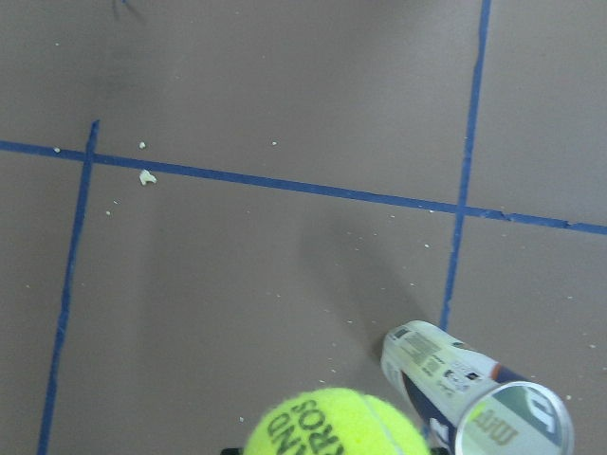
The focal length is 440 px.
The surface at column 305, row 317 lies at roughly 18.5 inches from the camera.
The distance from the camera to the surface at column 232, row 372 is 18.3 inches.
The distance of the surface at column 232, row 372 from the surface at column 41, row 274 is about 8.6 inches.
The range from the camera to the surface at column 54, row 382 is 17.7 inches.
